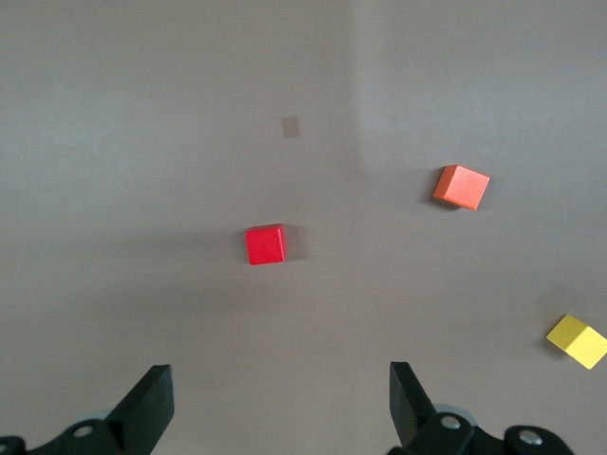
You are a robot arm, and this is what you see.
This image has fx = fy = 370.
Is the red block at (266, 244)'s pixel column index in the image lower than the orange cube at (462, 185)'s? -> Yes
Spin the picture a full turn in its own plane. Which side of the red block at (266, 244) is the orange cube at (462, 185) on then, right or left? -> Right
